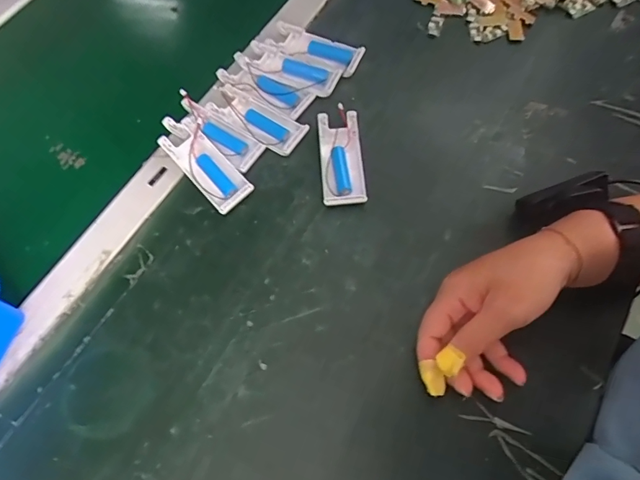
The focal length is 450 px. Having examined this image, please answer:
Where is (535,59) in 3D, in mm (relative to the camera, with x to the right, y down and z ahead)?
(234, -196, 486)

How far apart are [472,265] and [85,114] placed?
1025 mm

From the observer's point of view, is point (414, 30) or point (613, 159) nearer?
point (613, 159)

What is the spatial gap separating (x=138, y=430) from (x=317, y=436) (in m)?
0.14

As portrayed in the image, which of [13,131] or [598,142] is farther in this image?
[13,131]

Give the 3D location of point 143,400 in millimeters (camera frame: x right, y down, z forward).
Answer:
(-141, 128, 357)

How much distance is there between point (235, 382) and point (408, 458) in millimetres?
143

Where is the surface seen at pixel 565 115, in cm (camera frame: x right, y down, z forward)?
(25.0, -12.7, 45.7)

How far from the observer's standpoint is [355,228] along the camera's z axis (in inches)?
16.26

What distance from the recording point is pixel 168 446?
34.1cm

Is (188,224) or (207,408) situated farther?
(188,224)

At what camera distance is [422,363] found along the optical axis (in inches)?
13.07

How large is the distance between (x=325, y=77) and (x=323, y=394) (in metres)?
0.32

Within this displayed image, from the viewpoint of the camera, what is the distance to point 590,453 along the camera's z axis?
12.15 inches

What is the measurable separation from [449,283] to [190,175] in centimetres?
26.2

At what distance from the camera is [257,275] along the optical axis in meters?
0.40

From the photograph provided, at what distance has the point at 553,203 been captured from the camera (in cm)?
37.4

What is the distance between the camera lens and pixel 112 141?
109.2 cm

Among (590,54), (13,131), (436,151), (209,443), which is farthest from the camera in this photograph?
(13,131)

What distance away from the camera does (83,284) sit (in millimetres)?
399

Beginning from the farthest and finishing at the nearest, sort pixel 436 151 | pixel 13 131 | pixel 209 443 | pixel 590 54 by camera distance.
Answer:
pixel 13 131 > pixel 590 54 > pixel 436 151 > pixel 209 443

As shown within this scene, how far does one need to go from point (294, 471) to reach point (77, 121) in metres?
1.01

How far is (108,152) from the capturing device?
43.59 inches
